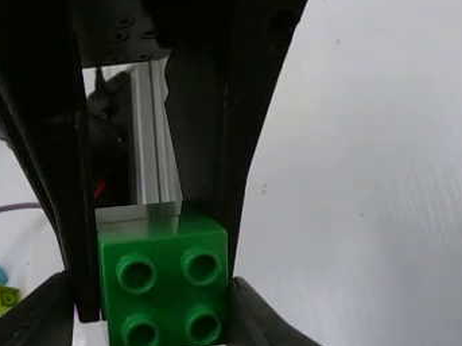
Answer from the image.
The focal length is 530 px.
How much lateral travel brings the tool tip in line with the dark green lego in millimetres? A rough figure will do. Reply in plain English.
Roughly 4 mm right.
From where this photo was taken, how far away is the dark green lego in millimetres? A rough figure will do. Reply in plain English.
It's roughly 129 mm from the lens.
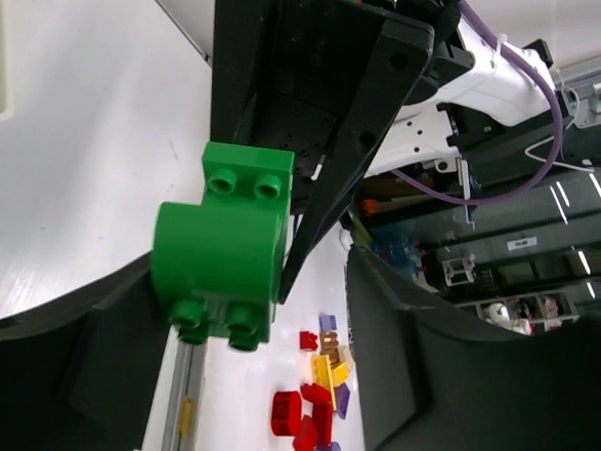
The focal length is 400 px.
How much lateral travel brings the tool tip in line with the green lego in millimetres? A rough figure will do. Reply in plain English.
Roughly 8 mm left.
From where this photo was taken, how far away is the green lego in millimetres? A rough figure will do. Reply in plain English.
It's roughly 102 mm from the lens.
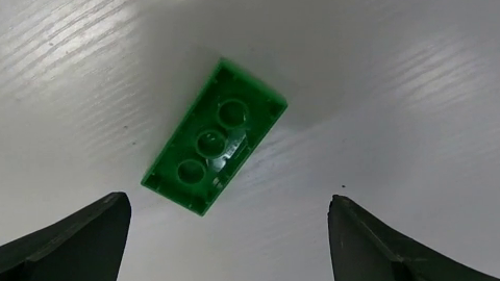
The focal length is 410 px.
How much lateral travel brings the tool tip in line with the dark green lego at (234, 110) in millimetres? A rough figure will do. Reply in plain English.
Roughly 4 mm right.
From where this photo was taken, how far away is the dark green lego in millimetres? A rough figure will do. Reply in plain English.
It's roughly 164 mm from the lens.
